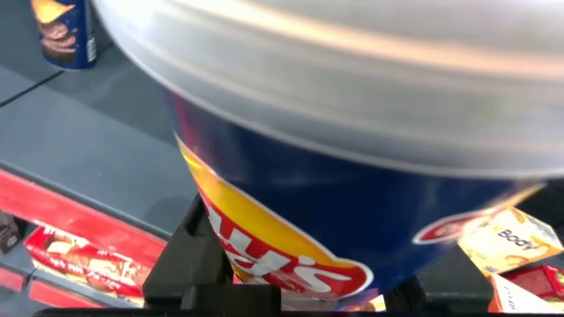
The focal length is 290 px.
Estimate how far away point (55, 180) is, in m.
0.293
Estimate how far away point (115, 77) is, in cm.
41.3
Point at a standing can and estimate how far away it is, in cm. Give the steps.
Location: (64, 32)
Edge pixels: (40, 37), (90, 29)
Apparent size = sqrt((90 - 40)^2 + (37 - 29)^2) = 51 px
Physical size ≈ 6.1 cm
Depth = focal length * physical size / apparent size = 290 * 6.1 / 51 = 34.7 cm
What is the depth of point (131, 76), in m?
0.428
